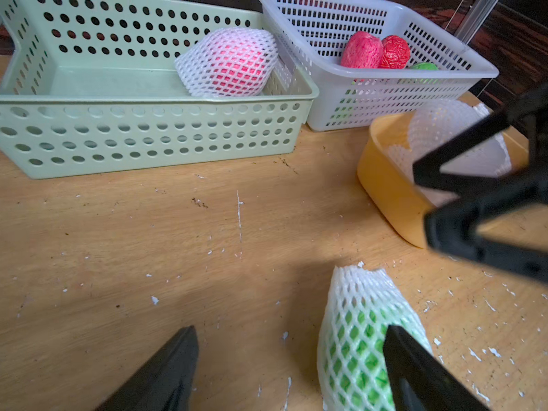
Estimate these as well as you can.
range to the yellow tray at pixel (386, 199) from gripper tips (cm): 21.1
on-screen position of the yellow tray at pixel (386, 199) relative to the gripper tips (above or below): above
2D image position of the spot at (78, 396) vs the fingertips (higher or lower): lower
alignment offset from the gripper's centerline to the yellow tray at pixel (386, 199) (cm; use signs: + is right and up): 11.4, -2.2
